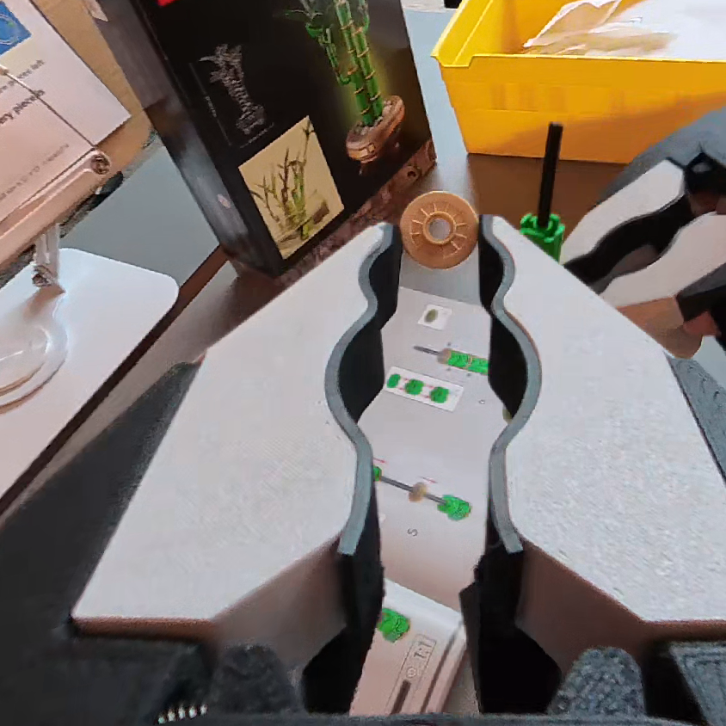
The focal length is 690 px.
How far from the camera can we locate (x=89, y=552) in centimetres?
7.7

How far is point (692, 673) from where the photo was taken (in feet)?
0.20

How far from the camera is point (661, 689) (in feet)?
0.21

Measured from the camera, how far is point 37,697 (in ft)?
0.22

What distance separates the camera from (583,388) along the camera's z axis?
0.09 meters

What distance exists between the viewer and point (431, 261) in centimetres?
15.0

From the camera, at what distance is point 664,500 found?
2.89 inches

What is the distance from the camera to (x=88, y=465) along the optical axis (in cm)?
8.6
